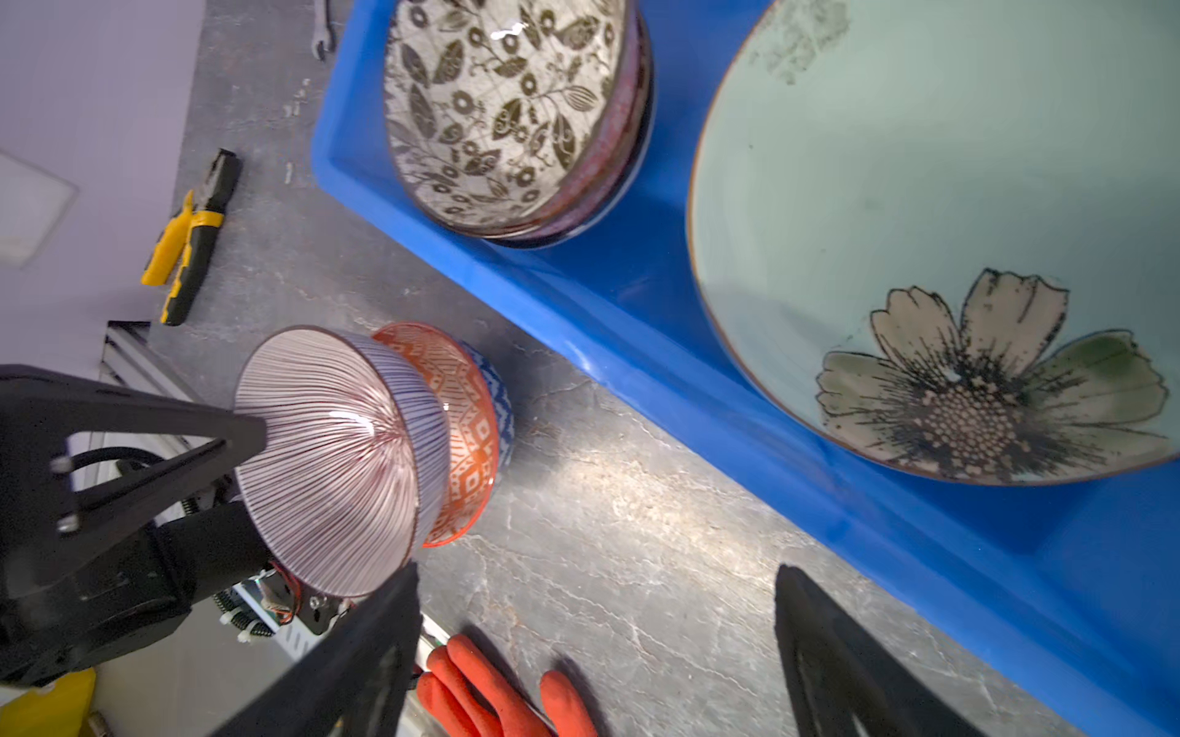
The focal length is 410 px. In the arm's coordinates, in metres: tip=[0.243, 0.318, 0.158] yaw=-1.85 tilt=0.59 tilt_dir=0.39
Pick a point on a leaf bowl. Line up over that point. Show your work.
Leaf bowl: at (503, 109)
Where the gripper would land: (694, 447)
Error right in the image ~ -0.085 m
Error up in the image ~ 0.164 m
Image right, in the arm's axes = (cos(yaw), sin(yaw)) = (cos(-1.85), sin(-1.85)) = (-0.276, -0.961)
Image up, in the arm's axes = (-sin(yaw), cos(yaw)) = (0.961, -0.276)
Move = error right * image right + error up * image up = -0.085 * (-0.276, -0.961) + 0.164 * (0.961, -0.276) = (0.181, 0.036) m
New position = tip + move = (0.243, 0.318) + (0.181, 0.036) = (0.424, 0.354) m
Length of the move = sqrt(0.181**2 + 0.036**2) = 0.185 m
Lined up to begin with (within 0.02 m)? 0.185 >= 0.02, so no
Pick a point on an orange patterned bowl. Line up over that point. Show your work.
Orange patterned bowl: at (467, 435)
Where the gripper would land: (694, 447)
Error right in the image ~ -0.098 m
Error up in the image ~ 0.012 m
Image right, in the arm's axes = (cos(yaw), sin(yaw)) = (cos(-1.85), sin(-1.85)) = (-0.276, -0.961)
Image up, in the arm's axes = (-sin(yaw), cos(yaw)) = (0.961, -0.276)
Move = error right * image right + error up * image up = -0.098 * (-0.276, -0.961) + 0.012 * (0.961, -0.276) = (0.039, 0.091) m
New position = tip + move = (0.243, 0.318) + (0.039, 0.091) = (0.282, 0.409) m
Length of the move = sqrt(0.039**2 + 0.091**2) = 0.099 m
Lined up to begin with (within 0.02 m)? 0.099 >= 0.02, so no
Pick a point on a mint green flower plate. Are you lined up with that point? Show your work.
Mint green flower plate: at (926, 223)
Where the gripper would land: (694, 447)
Error right in the image ~ 0.093 m
Error up in the image ~ 0.095 m
Image right, in the arm's axes = (cos(yaw), sin(yaw)) = (cos(-1.85), sin(-1.85)) = (-0.276, -0.961)
Image up, in the arm's axes = (-sin(yaw), cos(yaw)) = (0.961, -0.276)
Move = error right * image right + error up * image up = 0.093 * (-0.276, -0.961) + 0.095 * (0.961, -0.276) = (0.066, -0.116) m
New position = tip + move = (0.243, 0.318) + (0.066, -0.116) = (0.309, 0.202) m
Length of the move = sqrt(0.066**2 + (-0.116)**2) = 0.133 m
Lined up (within 0.02 m)? 0.133 >= 0.02, so no
